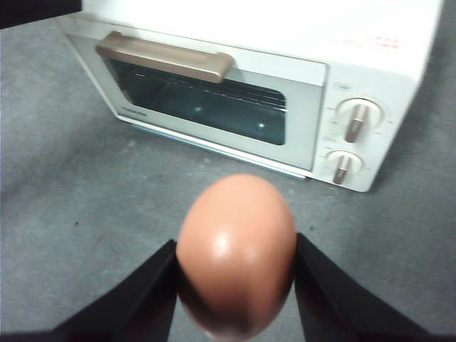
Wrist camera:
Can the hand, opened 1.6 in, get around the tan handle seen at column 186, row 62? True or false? True
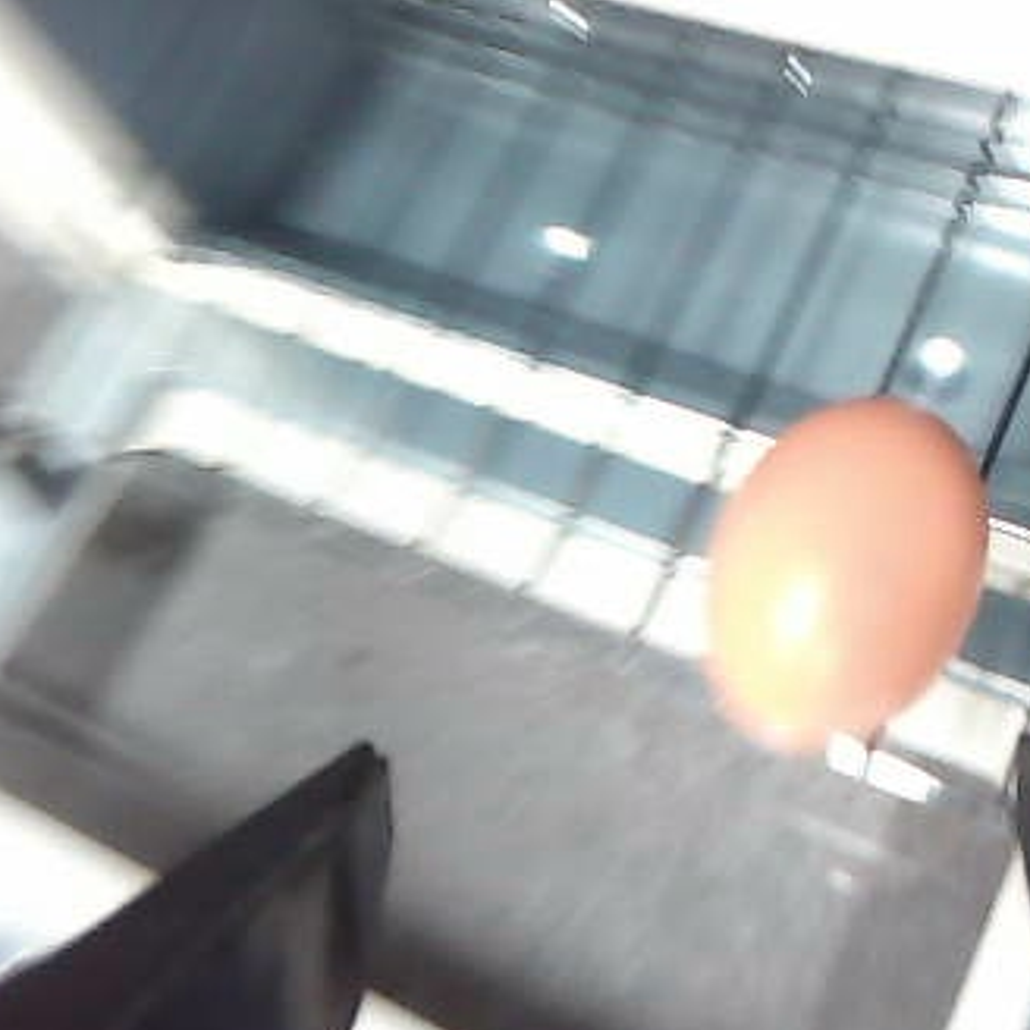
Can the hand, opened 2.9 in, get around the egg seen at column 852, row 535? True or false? True
